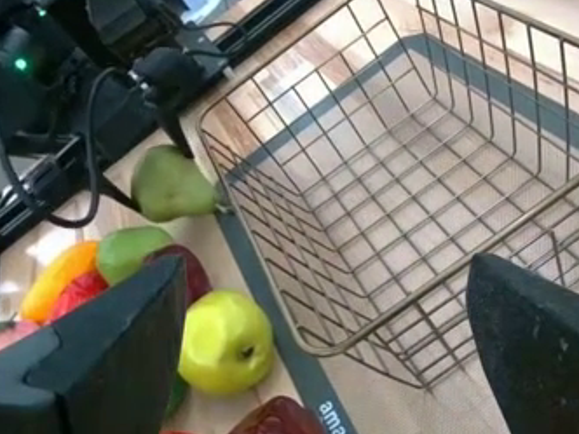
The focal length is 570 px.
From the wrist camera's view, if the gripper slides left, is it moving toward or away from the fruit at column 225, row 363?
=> toward
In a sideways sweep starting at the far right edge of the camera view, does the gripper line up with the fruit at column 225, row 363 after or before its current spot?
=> after
